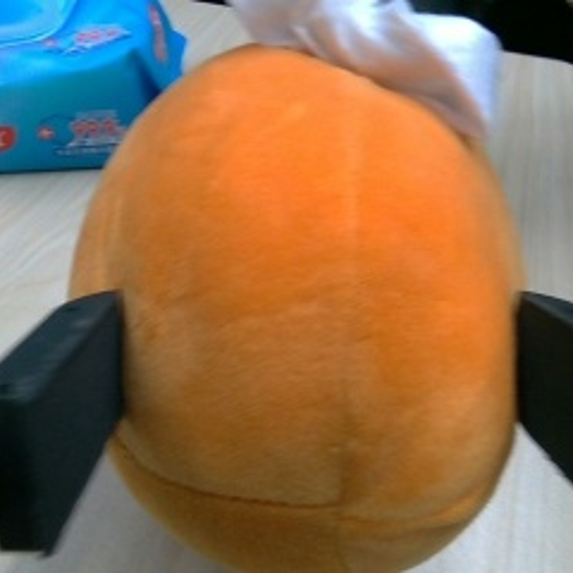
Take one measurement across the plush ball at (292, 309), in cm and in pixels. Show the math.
Real size ≈ 6.6 cm
Edge pixels: (121, 303), (513, 317)
Size in pixels = √((513 - 121)² + (317 - 303)²) = 392 px
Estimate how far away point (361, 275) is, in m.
0.074
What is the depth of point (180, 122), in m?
0.089
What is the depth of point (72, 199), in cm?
25.3
